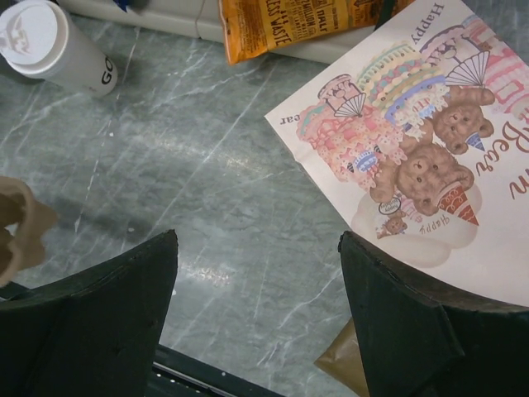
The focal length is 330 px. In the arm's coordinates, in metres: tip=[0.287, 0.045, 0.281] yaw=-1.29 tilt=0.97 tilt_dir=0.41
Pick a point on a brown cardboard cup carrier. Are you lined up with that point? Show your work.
Brown cardboard cup carrier: pixel (21, 247)
Spot straight below the gripper: (307, 229)
Error right in the picture ≈ -0.264 m
Error up in the picture ≈ -0.017 m
Picture right, in the arm's axes = (cos(yaw), sin(yaw)) = (cos(-1.29), sin(-1.29)) = (0.277, -0.961)
Picture up, in the arm's axes = (-sin(yaw), cos(yaw)) = (0.961, 0.277)
Move = error right * picture right + error up * picture up = -0.264 * (0.277, -0.961) + (-0.017) * (0.961, 0.277) = (-0.089, 0.249) m
New position = tip + move = (0.287, 0.045) + (-0.089, 0.249) = (0.198, 0.294) m
Distance to move = sqrt((-0.089)^2 + 0.249^2) = 0.264 m
Lined up (within 0.02 m)? 0.264 >= 0.02, so no
